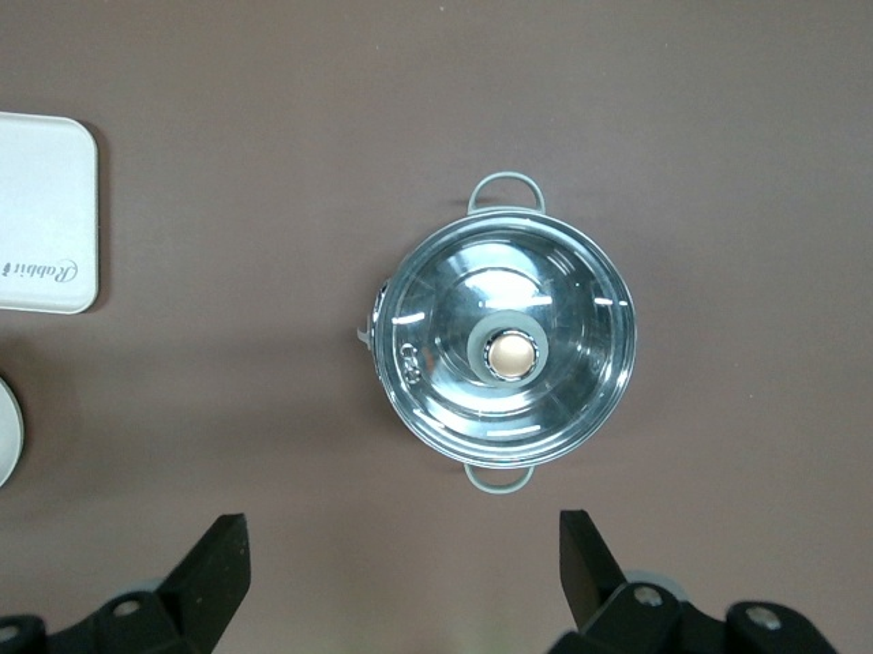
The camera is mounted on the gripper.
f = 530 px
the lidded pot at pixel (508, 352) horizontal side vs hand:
right
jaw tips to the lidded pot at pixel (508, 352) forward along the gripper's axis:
274 mm
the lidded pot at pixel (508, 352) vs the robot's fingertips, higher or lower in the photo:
higher
